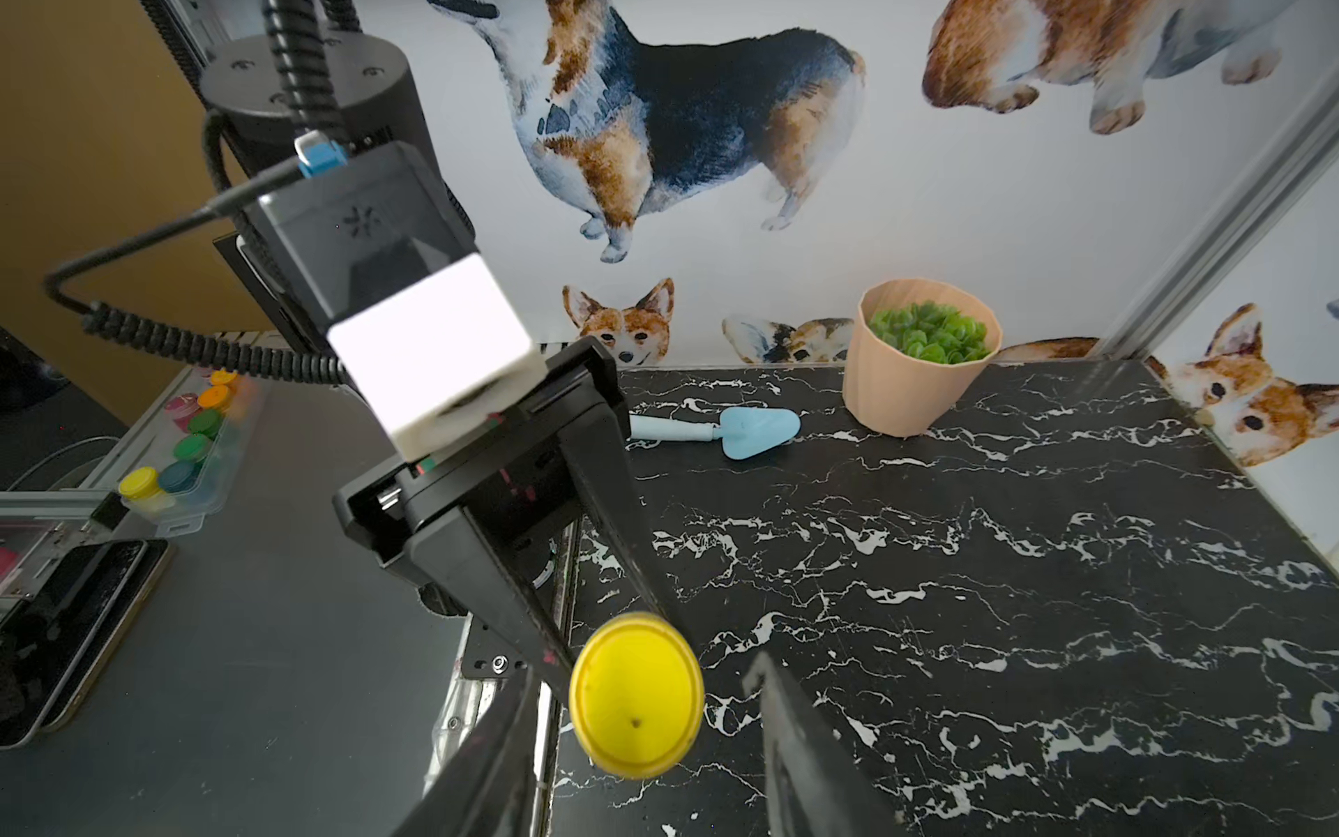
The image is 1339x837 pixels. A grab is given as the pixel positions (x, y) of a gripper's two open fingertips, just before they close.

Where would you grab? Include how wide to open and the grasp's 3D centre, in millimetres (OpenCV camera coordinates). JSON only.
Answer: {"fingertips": [[782, 405], [785, 465]], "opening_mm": 83, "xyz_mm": [152, 11, 538]}

